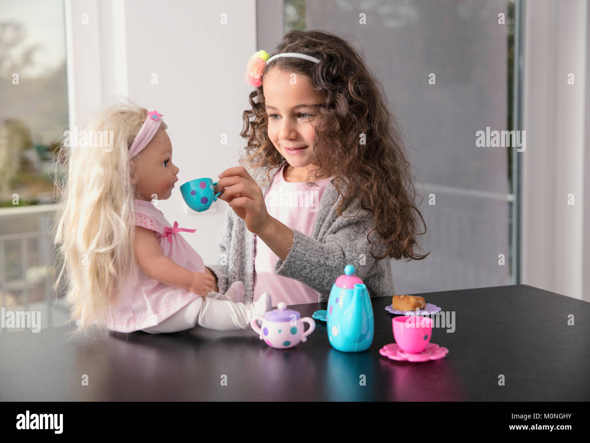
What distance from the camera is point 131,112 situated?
1111mm

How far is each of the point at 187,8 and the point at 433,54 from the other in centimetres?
122

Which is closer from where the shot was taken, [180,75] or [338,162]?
[338,162]

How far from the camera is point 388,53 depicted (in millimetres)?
2608

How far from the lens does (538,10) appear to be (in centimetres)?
283

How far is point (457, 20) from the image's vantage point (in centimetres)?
275

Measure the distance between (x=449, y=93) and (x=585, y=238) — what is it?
1017 millimetres

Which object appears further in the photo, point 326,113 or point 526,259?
point 526,259

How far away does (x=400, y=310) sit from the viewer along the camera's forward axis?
47.9 inches

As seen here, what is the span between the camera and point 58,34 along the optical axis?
2074 mm

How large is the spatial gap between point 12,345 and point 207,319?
0.35m

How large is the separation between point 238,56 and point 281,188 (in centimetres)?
84

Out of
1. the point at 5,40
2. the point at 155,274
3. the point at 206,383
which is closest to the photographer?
the point at 206,383

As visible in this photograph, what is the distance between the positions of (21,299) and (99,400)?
1.56 m

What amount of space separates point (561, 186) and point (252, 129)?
1.93 metres

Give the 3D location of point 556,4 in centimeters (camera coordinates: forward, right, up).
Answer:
(282, 129, 107)

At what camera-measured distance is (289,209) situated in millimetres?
1593

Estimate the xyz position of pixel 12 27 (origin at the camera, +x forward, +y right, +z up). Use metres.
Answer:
(2.01, -1.00, 0.68)

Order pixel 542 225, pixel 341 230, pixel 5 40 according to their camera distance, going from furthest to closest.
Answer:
pixel 542 225 > pixel 5 40 > pixel 341 230

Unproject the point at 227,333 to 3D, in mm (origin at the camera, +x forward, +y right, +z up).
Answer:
(1070, -127, -210)

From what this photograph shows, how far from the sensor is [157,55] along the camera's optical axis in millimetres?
2075

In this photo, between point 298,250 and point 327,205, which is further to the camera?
point 327,205

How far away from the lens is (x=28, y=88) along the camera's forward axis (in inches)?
80.9
